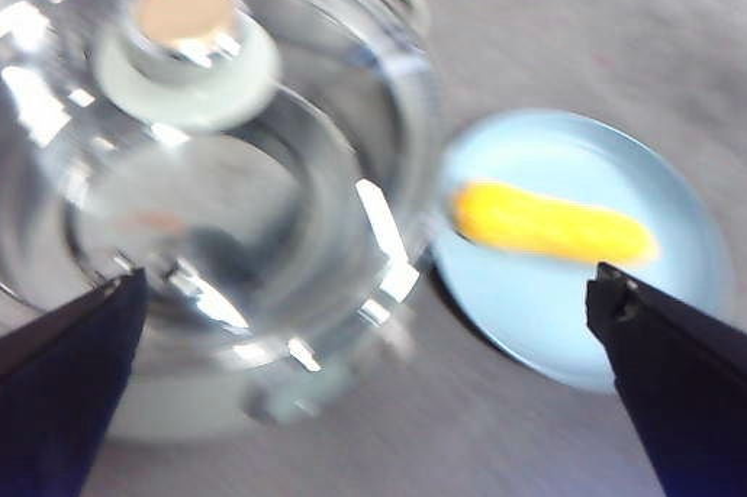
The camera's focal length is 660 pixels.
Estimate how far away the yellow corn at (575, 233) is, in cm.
45.5
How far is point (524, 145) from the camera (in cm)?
48.1
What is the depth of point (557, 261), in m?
0.443
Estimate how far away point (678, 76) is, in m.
0.566
